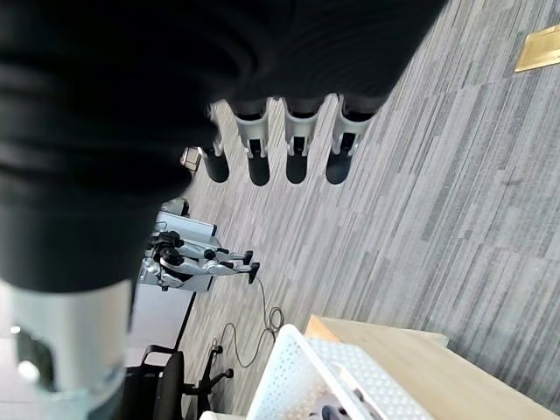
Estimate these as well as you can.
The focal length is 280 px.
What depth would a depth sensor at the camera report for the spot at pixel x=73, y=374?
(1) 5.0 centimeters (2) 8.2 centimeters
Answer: 2
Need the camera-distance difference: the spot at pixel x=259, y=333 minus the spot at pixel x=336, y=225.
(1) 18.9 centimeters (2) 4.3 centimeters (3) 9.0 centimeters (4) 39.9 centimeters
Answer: 4
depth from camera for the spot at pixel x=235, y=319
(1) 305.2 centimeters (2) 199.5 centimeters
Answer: 2
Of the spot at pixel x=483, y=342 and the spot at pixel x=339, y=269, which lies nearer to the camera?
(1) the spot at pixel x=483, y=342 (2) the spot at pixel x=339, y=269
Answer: 1
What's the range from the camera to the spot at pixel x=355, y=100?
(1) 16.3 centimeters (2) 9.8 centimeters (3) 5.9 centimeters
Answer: 2
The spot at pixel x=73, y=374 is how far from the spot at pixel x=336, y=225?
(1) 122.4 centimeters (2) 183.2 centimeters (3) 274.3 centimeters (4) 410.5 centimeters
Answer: 1
